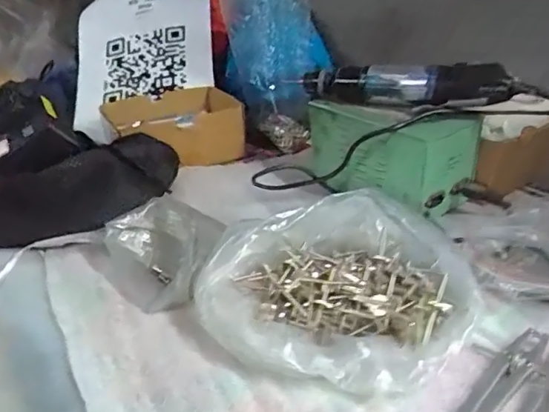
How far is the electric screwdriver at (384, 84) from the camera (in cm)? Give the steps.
Edge pixels: (282, 81), (512, 78)
True size across the line of sight ≈ 23.9 cm
Size in pixels = √((512 - 282)² + (81 - 78)²) = 230 px
Focal length ≈ 520 px
Depth = focal length × true size / size in pixels = 520 × 23.9 / 230 = 54.0 cm
